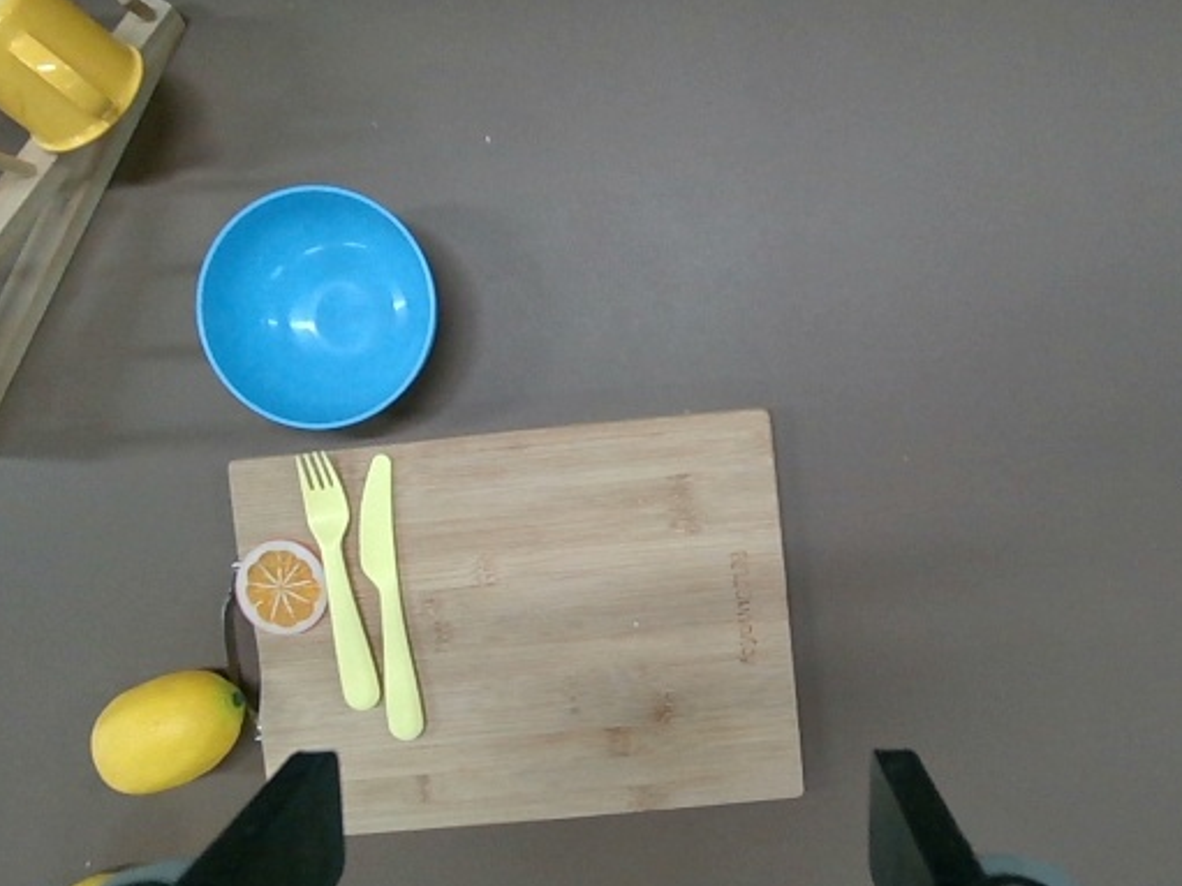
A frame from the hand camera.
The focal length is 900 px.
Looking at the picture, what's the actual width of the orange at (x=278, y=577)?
I'd estimate 54 mm.
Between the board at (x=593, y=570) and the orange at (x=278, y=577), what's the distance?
Around 190 mm, point to point.
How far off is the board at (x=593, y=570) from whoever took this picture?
Approximately 537 mm.
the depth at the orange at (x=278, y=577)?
Looks like 538 mm.
